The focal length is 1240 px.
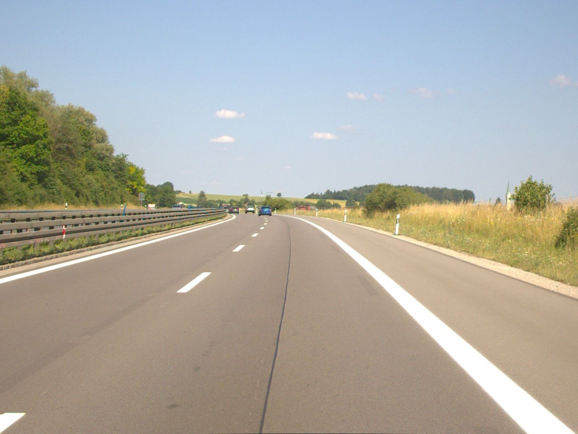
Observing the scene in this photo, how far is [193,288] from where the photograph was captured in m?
21.6

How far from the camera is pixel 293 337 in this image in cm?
1395

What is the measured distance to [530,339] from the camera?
1396 cm

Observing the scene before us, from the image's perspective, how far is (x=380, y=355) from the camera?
486 inches

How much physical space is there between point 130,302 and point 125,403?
31.1 ft

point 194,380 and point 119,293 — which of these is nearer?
point 194,380

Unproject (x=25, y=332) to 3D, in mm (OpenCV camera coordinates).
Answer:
(-3046, 1324, 14352)

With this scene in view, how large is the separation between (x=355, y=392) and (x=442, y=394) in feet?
2.29

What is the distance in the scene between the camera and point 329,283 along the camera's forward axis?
23280mm

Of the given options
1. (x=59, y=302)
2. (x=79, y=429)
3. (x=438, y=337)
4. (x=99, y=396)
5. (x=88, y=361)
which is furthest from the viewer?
(x=59, y=302)

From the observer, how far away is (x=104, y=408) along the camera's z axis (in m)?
9.16

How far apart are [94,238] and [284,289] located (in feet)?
61.2

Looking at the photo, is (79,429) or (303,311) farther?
(303,311)

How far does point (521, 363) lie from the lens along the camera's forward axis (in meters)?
11.8

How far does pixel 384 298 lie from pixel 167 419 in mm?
11013

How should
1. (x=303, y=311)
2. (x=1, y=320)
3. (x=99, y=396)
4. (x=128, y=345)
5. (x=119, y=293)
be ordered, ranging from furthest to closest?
(x=119, y=293) > (x=303, y=311) > (x=1, y=320) > (x=128, y=345) > (x=99, y=396)

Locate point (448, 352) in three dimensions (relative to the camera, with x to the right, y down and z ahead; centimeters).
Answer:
(164, 138, 1275)

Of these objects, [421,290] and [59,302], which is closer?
[59,302]

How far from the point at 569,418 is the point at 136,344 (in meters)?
5.73

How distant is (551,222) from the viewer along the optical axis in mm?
42476

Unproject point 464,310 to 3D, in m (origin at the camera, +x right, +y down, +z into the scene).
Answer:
(2.52, 1.32, 17.75)

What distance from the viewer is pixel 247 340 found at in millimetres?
13612

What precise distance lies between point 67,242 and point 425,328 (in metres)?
21.9
